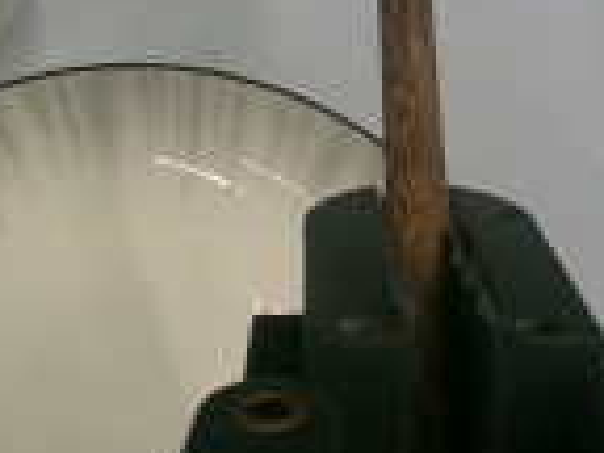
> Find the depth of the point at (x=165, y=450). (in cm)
21.4 cm
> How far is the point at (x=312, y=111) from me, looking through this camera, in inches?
8.5 in
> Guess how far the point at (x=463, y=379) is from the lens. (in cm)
8.5 cm
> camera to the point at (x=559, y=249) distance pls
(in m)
0.251 m
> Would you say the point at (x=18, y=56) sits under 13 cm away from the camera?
No
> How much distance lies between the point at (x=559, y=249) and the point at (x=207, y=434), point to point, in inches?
7.8 in
